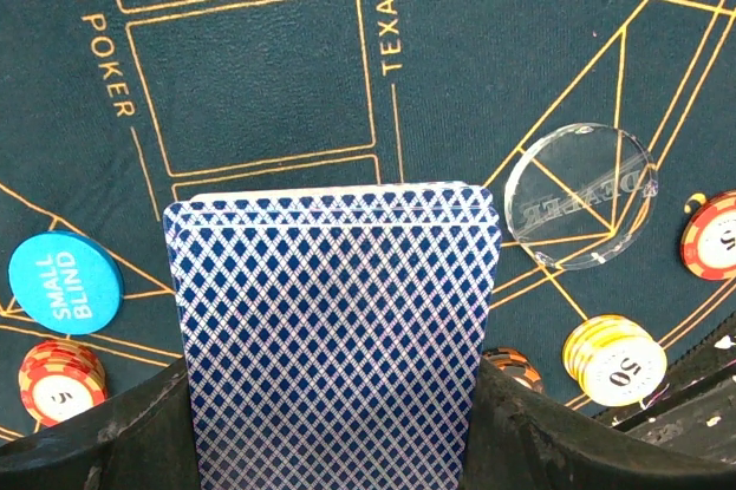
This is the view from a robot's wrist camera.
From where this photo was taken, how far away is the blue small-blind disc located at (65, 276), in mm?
~228mm
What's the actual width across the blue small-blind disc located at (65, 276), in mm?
~50mm
